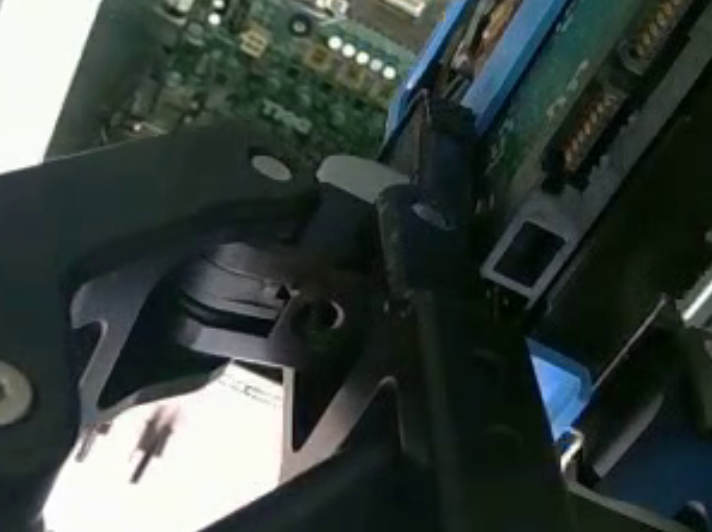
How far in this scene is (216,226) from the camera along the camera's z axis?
105mm

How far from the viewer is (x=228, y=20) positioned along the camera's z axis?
467 millimetres

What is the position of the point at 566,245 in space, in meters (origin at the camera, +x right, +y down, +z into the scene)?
(0.028, -0.003, 0.124)

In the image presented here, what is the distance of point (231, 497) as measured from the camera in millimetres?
667

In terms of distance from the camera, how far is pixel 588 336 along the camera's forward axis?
0.130m

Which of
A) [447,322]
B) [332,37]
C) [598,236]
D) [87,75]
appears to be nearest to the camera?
[447,322]

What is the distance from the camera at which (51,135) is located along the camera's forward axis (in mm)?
352

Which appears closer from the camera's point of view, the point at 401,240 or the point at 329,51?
the point at 401,240

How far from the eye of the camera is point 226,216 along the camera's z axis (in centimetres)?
10.6

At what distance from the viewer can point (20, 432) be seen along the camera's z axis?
71 millimetres

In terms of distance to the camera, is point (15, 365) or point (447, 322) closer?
point (15, 365)

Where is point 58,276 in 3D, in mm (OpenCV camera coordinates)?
(-26, 1, 86)

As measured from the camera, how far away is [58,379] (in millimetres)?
76

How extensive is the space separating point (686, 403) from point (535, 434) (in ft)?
0.129

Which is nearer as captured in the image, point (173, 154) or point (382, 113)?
point (173, 154)

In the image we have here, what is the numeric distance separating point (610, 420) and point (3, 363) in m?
0.083

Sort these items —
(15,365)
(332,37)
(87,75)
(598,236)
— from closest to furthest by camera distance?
(15,365) < (598,236) < (87,75) < (332,37)

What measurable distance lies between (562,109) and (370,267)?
1.29 inches

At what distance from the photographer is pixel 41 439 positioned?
7.1cm

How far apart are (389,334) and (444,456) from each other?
0.024 meters

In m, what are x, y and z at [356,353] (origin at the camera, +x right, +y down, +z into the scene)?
(0.000, 0.010, 0.113)

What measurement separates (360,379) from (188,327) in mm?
22

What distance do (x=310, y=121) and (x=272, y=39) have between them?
4.6 cm
